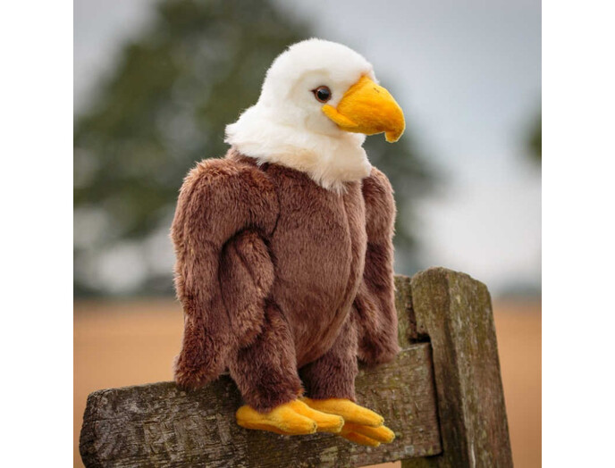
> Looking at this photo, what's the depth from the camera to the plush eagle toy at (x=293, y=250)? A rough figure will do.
Estimated at 0.85 metres.
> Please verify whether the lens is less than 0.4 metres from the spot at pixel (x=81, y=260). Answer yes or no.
No.
